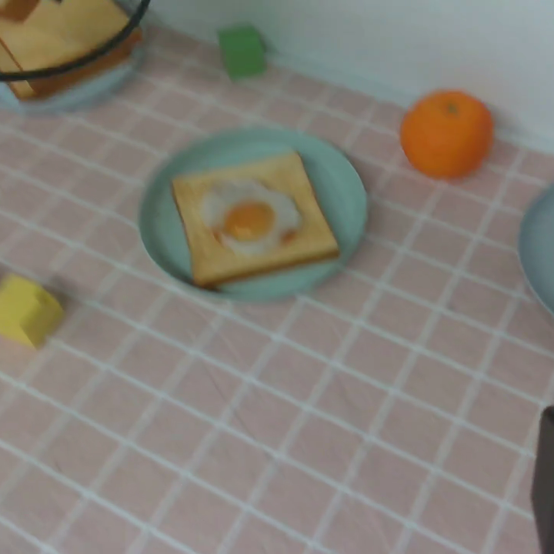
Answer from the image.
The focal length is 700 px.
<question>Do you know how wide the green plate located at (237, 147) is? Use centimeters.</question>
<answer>Probably around 19.0 centimeters.</answer>
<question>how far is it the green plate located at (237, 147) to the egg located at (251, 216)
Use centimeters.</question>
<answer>Just about 10.4 centimeters.</answer>
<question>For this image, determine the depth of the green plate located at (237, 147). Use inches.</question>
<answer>About 25.0 inches from the camera.</answer>
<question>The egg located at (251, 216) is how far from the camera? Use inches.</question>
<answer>Around 22.1 inches.</answer>
